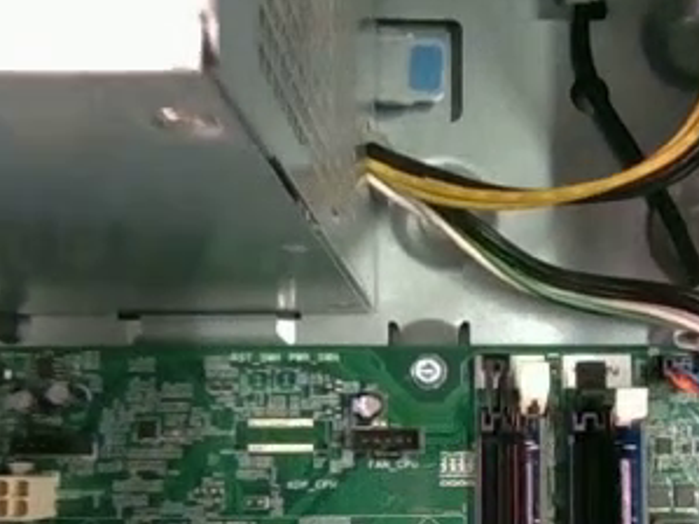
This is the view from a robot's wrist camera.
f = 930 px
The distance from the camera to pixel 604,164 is 23.2cm.
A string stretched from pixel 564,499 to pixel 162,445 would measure 9.4cm.
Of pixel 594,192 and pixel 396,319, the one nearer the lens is pixel 594,192.
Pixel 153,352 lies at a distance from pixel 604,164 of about 11.9cm.
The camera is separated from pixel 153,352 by 22.5cm.
